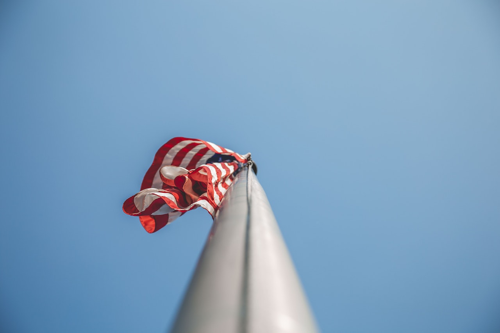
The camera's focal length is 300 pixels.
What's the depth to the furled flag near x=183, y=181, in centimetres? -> roughly 283.9 centimetres
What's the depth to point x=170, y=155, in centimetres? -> roughly 356.6 centimetres
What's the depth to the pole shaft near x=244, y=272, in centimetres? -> roughly 98.7 centimetres
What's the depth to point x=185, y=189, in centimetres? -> roughly 279.6 centimetres
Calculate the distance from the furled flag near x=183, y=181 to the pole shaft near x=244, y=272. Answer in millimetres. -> roughly 1961 millimetres
